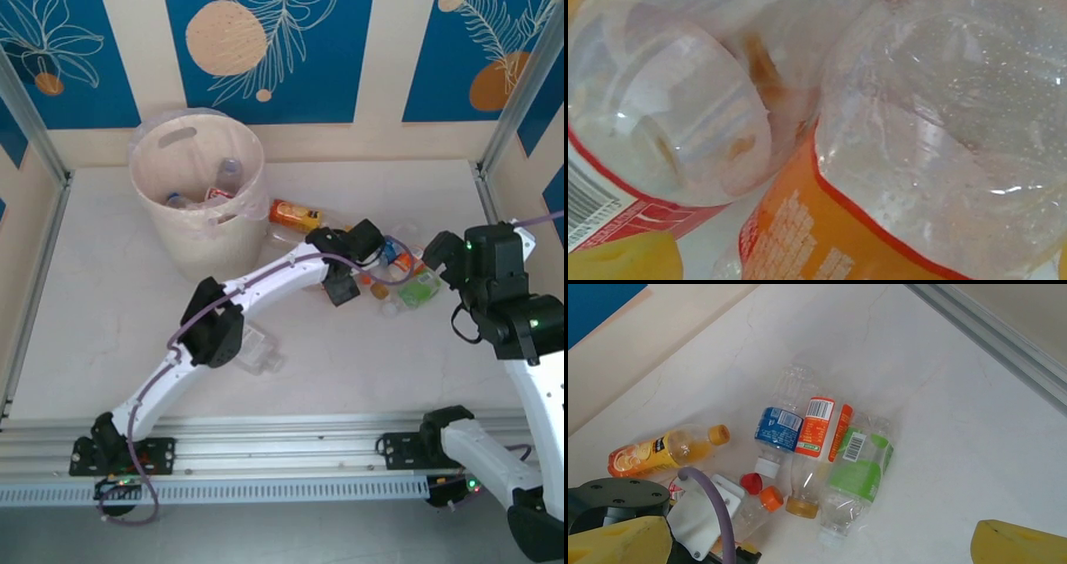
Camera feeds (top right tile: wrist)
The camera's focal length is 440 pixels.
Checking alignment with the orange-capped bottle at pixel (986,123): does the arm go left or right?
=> right
